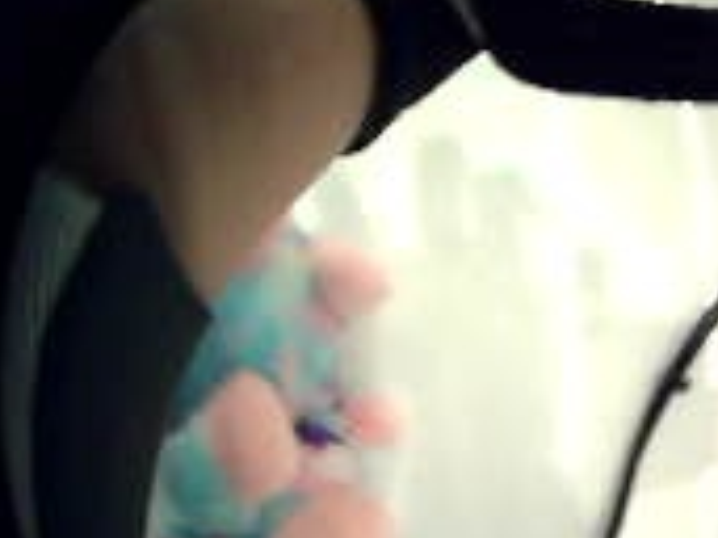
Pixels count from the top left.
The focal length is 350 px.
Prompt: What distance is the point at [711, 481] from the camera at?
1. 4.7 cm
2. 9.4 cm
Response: 2. 9.4 cm

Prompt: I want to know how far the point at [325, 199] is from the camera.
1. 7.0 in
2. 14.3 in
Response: 1. 7.0 in

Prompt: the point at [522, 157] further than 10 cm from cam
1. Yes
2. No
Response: 1. Yes

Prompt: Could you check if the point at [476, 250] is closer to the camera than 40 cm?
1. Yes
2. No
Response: 1. Yes

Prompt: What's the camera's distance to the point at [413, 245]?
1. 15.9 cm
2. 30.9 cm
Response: 1. 15.9 cm

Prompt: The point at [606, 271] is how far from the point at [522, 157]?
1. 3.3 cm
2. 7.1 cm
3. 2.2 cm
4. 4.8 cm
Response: 2. 7.1 cm

